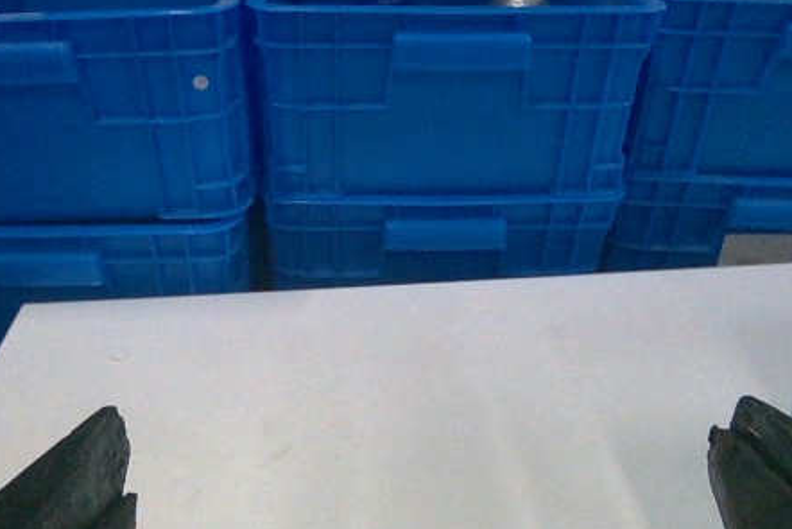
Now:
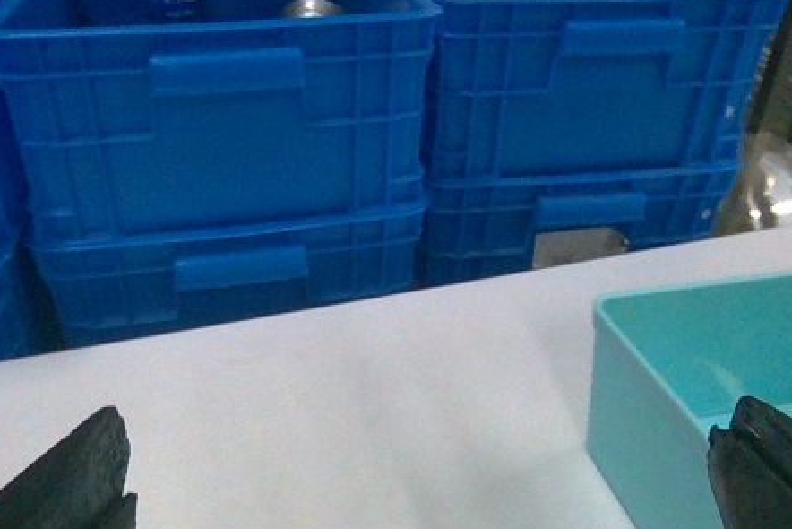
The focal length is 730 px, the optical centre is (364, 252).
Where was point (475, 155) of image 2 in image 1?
[675, 149]
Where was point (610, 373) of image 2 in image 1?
out of view
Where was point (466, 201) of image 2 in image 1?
[660, 194]
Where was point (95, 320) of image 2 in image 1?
[308, 270]
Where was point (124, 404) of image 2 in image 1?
[344, 341]
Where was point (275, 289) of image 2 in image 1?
[471, 259]
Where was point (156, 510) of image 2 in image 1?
[381, 431]
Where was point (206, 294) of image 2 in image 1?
[409, 257]
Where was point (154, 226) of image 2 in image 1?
[373, 189]
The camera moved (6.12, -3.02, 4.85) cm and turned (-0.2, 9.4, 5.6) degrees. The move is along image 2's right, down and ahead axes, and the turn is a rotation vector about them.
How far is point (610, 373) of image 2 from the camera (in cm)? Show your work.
Match in image 1: out of view, so can't triangulate
Depth ≈ 37.7 cm
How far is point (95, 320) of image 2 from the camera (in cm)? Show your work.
Match in image 1: (308, 270)
Lens distortion: small
Corrected for the turn = (308, 270) rotated by (0.2, -9.4, -5.6) degrees = (187, 279)
Disparity in x = 187 - 95 = 92 px
Pixels from centre = 187 - 364 = -177 px
Depth = (focal length * move right - pixels from centre * move ahead) / disparity = (730 * 6.12 - (-177) * 4.85) / 92 = (4467.6 - (-858.45)) / 92 = 5326.05 / 92 = 57.9 cm
